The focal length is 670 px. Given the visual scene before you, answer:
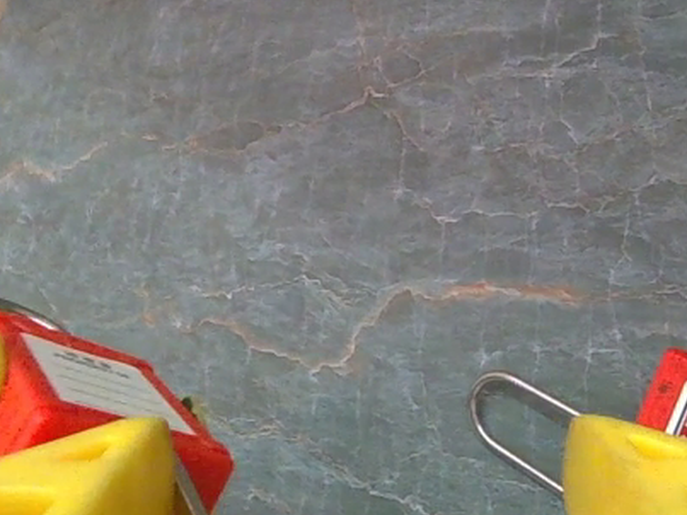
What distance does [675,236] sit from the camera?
213 millimetres

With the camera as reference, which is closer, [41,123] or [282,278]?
[282,278]

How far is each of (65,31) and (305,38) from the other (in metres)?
0.260

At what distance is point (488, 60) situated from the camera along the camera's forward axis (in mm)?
266

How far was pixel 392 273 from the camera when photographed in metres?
0.280

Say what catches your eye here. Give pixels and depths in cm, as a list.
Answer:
- red padlock (72, 391): 11.1 cm
- grey veined desk (496, 50): 26.5 cm

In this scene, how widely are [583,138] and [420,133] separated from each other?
0.072 metres

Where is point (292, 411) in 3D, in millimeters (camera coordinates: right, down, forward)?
(-22, 68, 302)

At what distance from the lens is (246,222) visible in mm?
341

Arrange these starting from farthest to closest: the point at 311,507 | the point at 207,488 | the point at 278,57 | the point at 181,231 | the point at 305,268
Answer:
the point at 181,231 → the point at 278,57 → the point at 305,268 → the point at 311,507 → the point at 207,488

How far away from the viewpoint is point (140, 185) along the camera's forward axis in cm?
40.3

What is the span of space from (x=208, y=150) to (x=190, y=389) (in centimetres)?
12.8

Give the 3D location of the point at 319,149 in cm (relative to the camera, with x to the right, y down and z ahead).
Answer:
(-1.1, -5.2, 31.7)

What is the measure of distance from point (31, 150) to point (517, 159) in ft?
1.279

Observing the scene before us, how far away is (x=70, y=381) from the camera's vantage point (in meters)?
0.116

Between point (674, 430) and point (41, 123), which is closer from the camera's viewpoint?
point (674, 430)

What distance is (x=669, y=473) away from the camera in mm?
74

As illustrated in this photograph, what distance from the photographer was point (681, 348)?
8.20 inches
